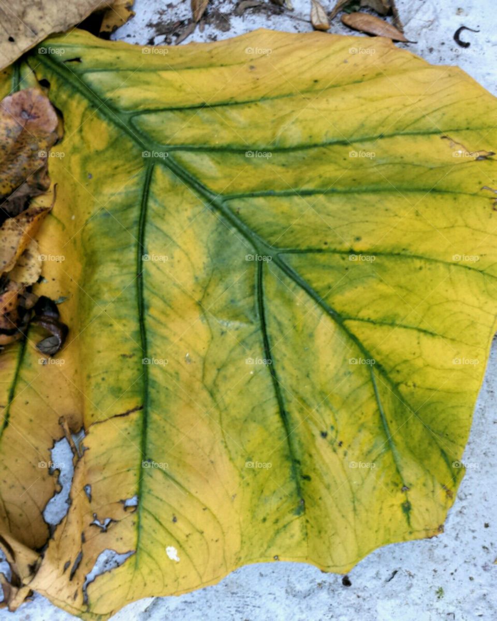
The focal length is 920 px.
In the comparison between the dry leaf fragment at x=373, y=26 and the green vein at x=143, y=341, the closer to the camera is the green vein.
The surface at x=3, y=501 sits 0.577 meters from the camera.
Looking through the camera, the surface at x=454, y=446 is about 0.526 meters away.
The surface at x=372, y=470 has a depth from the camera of 0.530 meters.
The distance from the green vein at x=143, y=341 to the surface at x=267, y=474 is 0.107 meters.
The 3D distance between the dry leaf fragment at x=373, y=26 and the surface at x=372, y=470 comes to 0.301 meters.
